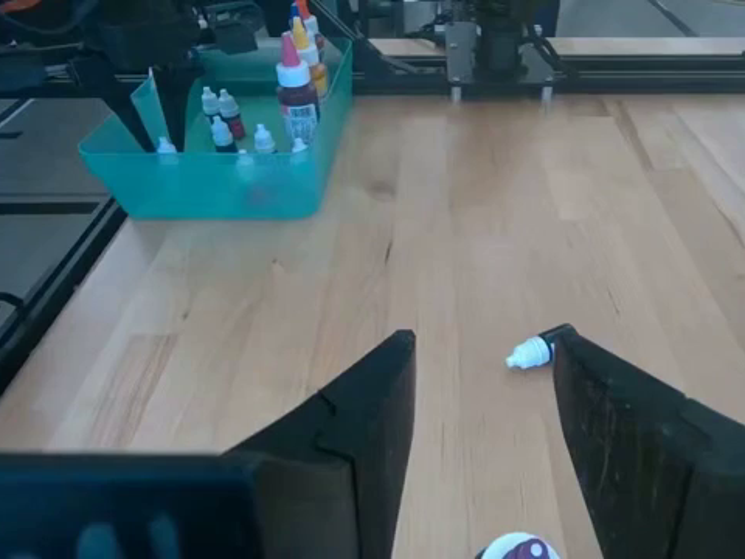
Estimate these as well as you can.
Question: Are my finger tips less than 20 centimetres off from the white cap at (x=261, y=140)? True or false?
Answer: false

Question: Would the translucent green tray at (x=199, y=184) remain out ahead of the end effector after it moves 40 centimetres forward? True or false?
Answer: false

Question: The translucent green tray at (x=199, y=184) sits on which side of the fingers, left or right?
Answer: left

